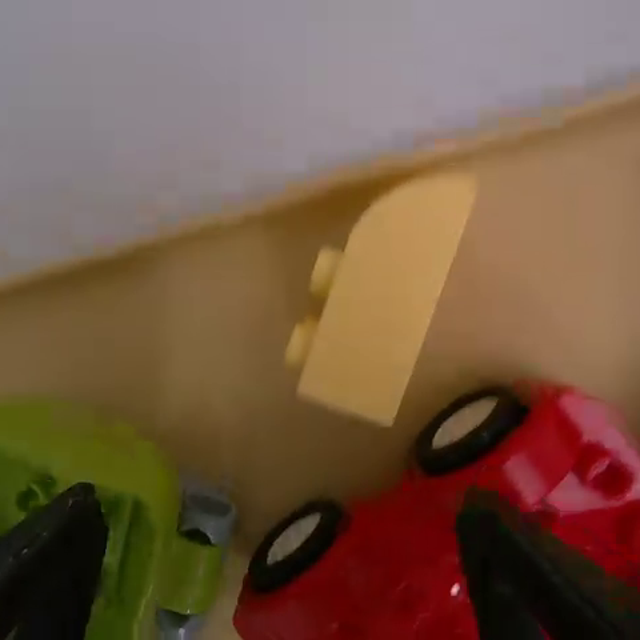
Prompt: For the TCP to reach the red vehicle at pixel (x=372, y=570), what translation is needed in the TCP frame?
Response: 2.0 cm to the right, 2.4 cm down and 0.7 cm forward

